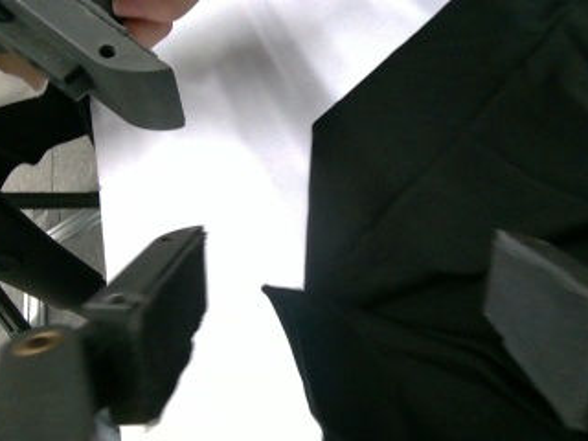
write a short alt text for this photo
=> a black piece of cloth lies on a white tabletop, with dark gripper parts around it and someone's fingers at the top.
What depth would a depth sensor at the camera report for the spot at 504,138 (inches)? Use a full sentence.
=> The z-distance from the camera to the spot at 504,138 is 5.2 inches.
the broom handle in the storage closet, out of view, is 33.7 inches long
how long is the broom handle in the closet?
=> the broom handle is 33.7 inches long.
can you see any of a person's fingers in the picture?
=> yes, near the top left
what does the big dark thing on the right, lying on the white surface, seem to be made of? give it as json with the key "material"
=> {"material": "fabric"}
